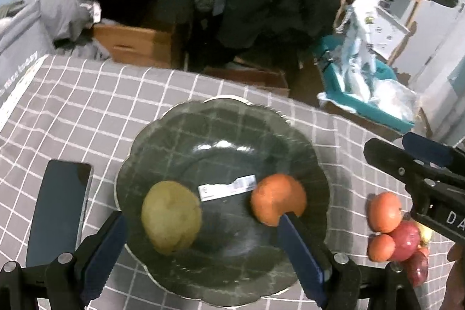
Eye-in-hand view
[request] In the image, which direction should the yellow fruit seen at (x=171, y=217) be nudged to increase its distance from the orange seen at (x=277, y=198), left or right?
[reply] Left
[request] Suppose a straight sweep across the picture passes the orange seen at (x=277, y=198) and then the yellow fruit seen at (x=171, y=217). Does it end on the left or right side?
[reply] Left
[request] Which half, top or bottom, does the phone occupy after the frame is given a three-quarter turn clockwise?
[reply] Bottom
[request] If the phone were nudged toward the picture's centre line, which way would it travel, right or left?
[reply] Right
